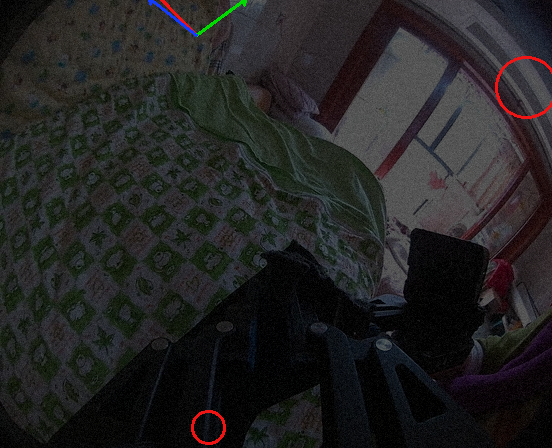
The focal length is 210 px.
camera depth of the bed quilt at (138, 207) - 25.8 cm
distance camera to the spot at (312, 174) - 49.2 cm
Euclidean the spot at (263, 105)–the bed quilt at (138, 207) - 131.1 cm
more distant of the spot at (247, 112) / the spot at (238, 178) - the spot at (247, 112)
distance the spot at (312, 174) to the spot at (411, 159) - 286.4 cm
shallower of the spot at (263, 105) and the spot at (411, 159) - the spot at (263, 105)
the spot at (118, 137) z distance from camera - 29.9 cm
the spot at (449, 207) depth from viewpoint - 251.1 cm
